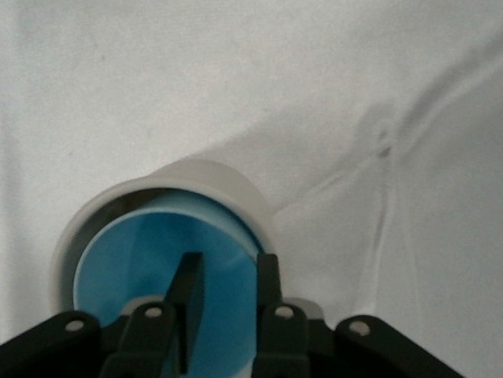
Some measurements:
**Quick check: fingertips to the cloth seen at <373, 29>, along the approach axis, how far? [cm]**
9.3 cm

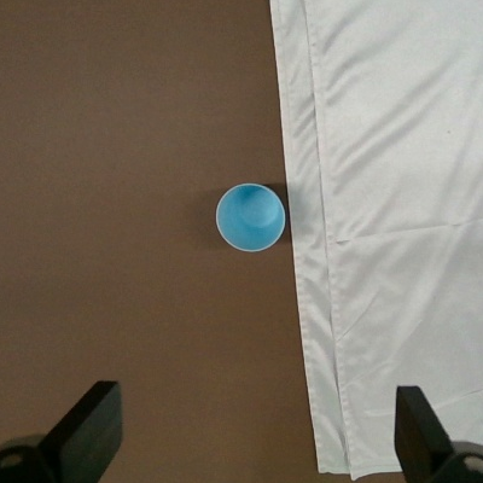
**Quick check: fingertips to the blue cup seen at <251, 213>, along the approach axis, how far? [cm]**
44.0 cm

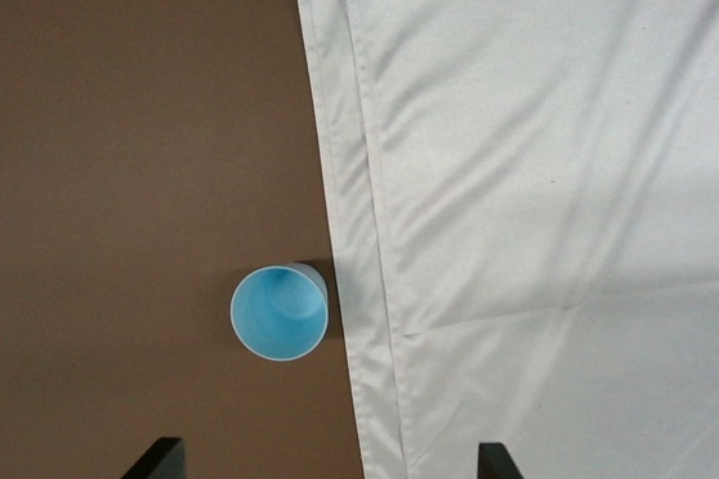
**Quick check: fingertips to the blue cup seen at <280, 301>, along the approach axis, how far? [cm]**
30.8 cm

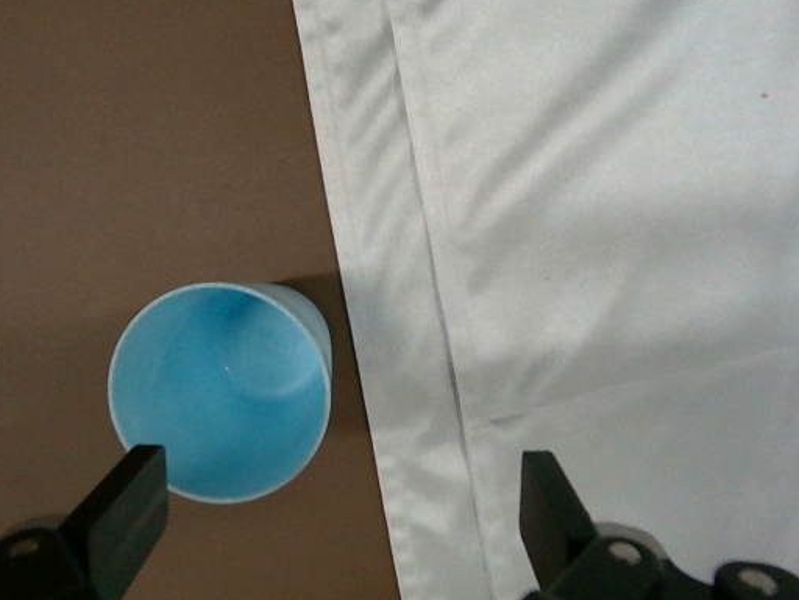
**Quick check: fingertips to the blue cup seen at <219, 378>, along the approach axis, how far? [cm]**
11.4 cm

